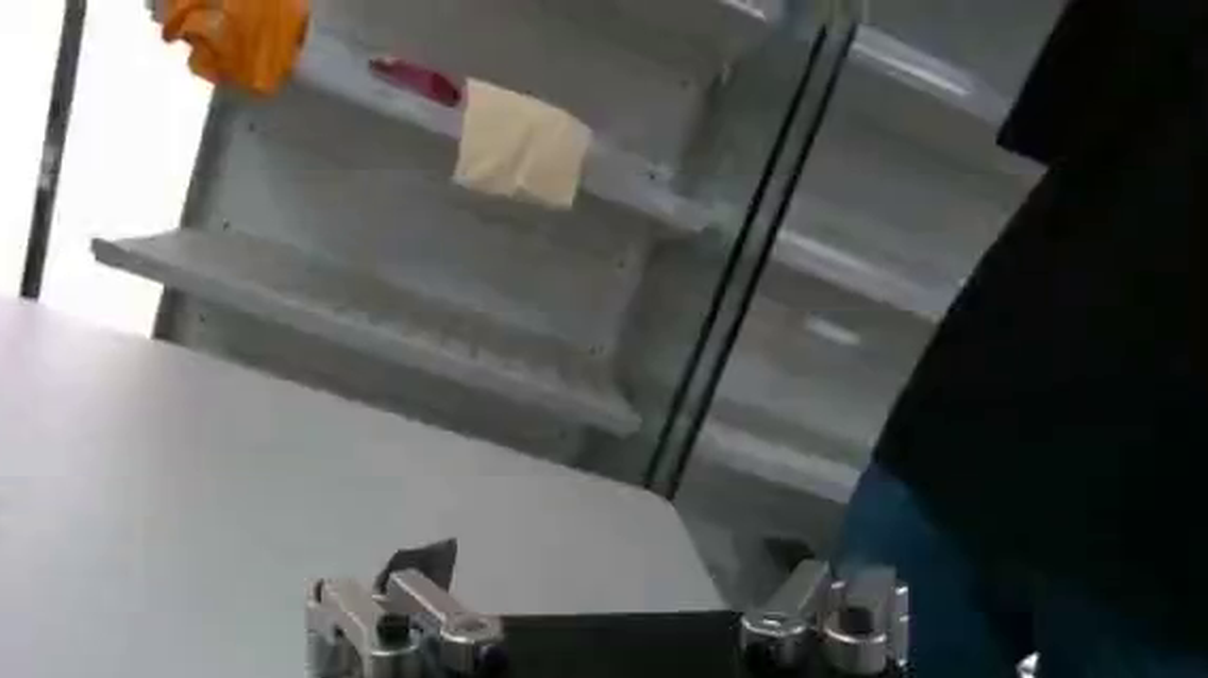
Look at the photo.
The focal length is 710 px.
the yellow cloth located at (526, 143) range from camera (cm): 109.0
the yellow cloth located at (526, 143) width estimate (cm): 18.9
